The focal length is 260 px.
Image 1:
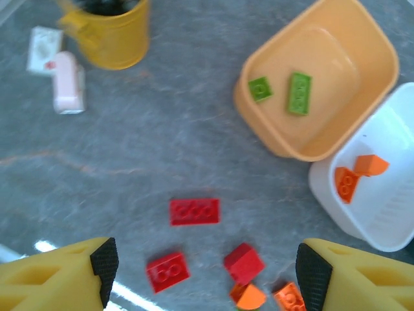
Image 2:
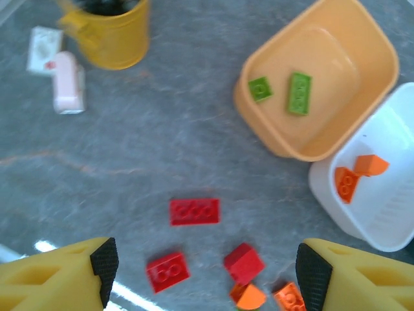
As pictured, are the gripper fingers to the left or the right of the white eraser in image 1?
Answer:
right
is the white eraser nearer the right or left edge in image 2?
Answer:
left
